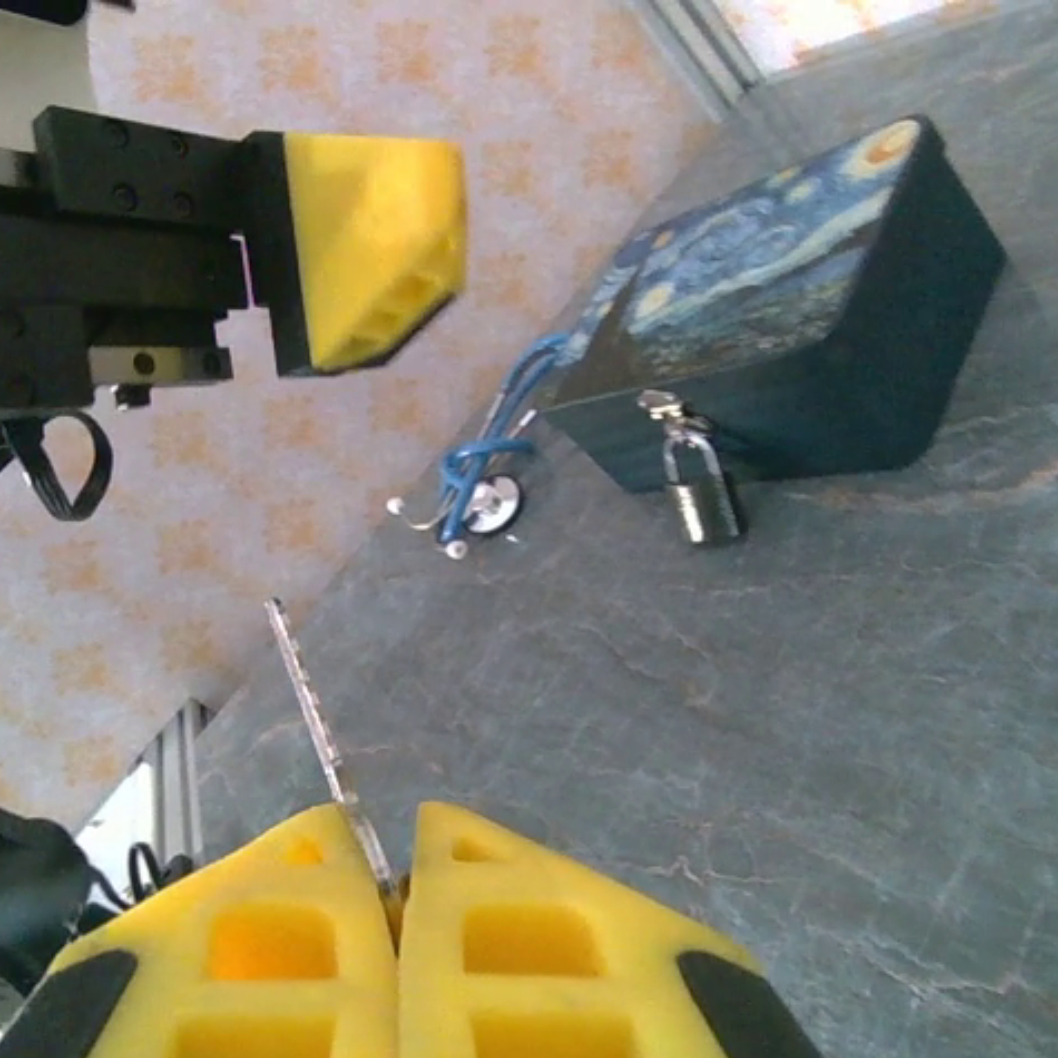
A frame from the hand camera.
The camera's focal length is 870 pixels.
Let's figure out how wide the padlock at x=709, y=511 is. Answer in cm. A rough figure will do.
3

